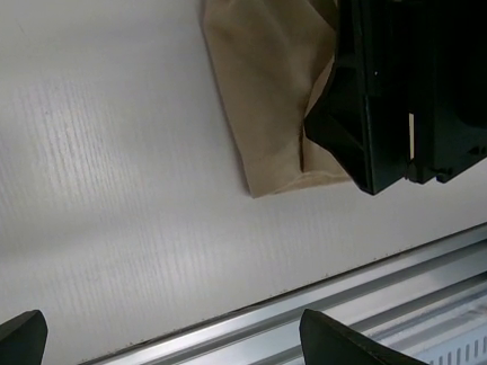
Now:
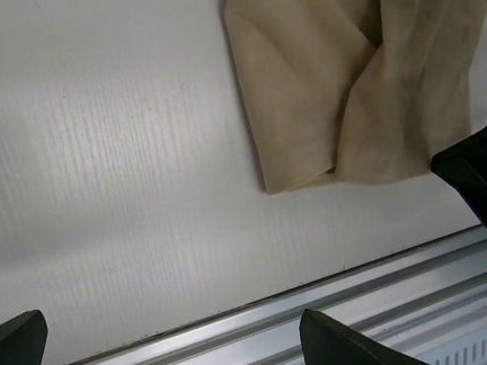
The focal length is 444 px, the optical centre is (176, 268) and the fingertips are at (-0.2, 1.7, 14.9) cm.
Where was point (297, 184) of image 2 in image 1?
[280, 187]
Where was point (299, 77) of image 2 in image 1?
[277, 82]
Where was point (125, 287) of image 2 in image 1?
[110, 297]
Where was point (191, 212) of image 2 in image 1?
[174, 220]
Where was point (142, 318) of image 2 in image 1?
[127, 326]
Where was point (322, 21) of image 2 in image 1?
[298, 27]
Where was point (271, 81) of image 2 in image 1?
[250, 87]
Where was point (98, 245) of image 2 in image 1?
[82, 255]
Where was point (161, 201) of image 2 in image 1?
[144, 211]
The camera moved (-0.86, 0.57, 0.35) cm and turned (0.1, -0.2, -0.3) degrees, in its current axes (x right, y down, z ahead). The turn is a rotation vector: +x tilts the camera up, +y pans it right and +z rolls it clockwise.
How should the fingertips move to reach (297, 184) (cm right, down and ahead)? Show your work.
In image 1: (280, 187)
Lens distortion: small
With the camera's turn undone = (280, 187) rotated by (-0.1, 0.2, 0.3) degrees = (282, 188)
Parallax in x = 282 - 297 = -15 px
Pixels from centre = 282 - 176 = 106 px
Depth = (focal length * move right - pixels from centre * move ahead) / parallax = (444 * (-0.86) - 106 * 0.35) / (-15) = (-381.84 - 37.1) / (-15) = -418.94 / (-15) = 27.9 cm
Right of the camera = (x - centre x) * depth / focal length = (297 - 176) * 27.9 / 444 = 7.6 cm
Down from the camera = (y - centre y) * depth / focal length = (184 - 268) * 27.9 / 444 = -5.3 cm
Offset = (right, down, depth) - fingertips = (7.6, -5.3, 27.9) - (-0.2, 1.7, 14.9) = (7.8, -7.0, 13.0) cm
Between the fingers? no
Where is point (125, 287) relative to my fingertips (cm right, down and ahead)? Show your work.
In image 1: (110, 297)
Lens distortion: small
With the camera's turn undone = (110, 297) rotated by (-0.1, 0.2, 0.3) degrees = (111, 297)
Parallax in x = 111 - 125 = -14 px
Pixels from centre = 111 - 176 = -65 px
Depth = (focal length * move right - pixels from centre * move ahead) / parallax = (444 * (-0.86) - (-65) * 0.35) / (-14) = (-381.84 - (-22.75)) / (-14) = -359.09 / (-14) = 25.6 cm
Right of the camera = (x - centre x) * depth / focal length = (125 - 176) * 25.6 / 444 = -2.9 cm
Down from the camera = (y - centre y) * depth / focal length = (287 - 268) * 25.6 / 444 = 1.1 cm
Offset = (right, down, depth) - fingertips = (-2.9, 1.1, 25.6) - (-0.2, 1.7, 14.9) = (-2.7, -0.6, 10.7) cm
Between the fingers? no
